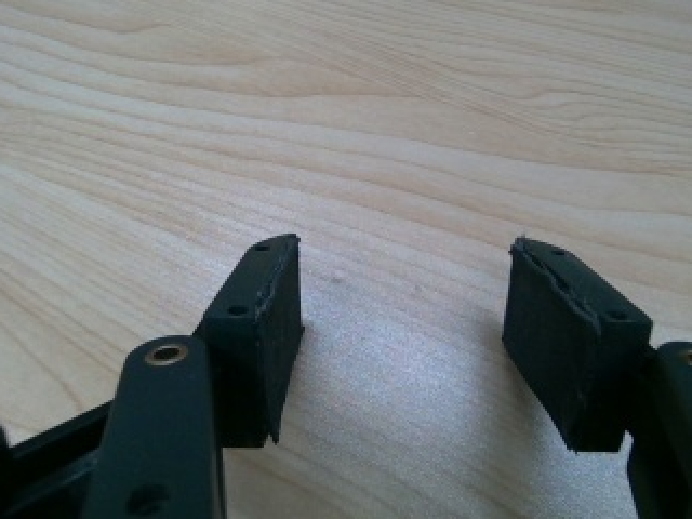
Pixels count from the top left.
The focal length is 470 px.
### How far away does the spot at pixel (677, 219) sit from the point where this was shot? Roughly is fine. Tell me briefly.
Roughly 126 mm.

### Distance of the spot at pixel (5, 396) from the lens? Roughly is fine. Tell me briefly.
Approximately 102 mm.

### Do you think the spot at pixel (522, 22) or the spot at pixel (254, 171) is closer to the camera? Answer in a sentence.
The spot at pixel (254, 171) is nearer the lens.

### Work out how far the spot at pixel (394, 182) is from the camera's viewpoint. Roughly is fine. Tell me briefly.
Around 136 mm.

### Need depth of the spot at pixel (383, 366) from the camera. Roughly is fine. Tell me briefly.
Looks like 104 mm.

